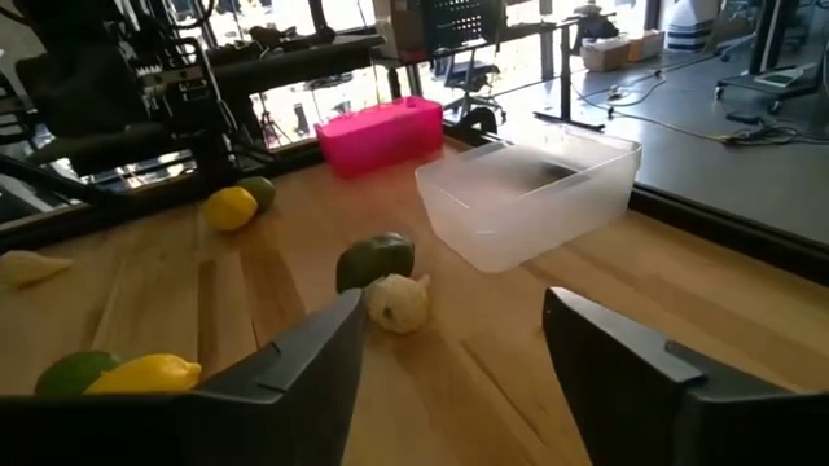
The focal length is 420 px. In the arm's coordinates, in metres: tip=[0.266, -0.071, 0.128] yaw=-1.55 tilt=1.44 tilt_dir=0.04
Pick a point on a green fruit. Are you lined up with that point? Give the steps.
Green fruit: at (377, 259)
Spot straight below the gripper: below the picture
Offset right in the picture ≈ -0.061 m
Offset up in the picture ≈ 0.200 m
Picture right, in the arm's axes = (cos(yaw), sin(yaw)) = (cos(-1.55), sin(-1.55)) = (0.021, -1.000)
Picture up, in the arm's axes = (-sin(yaw), cos(yaw)) = (1.000, 0.021)
Move = offset right × picture right + offset up × picture up = -0.061 × (0.021, -1.000) + 0.200 × (1.000, 0.021) = (0.199, 0.065) m
Target = tip + move = (0.266, -0.071) + (0.199, 0.065) = (0.465, -0.006) m
Length of the move = √(0.199² + 0.065²) = 0.209 m
Lined up (within 0.02 m)? 0.209 ≥ 0.02, so no
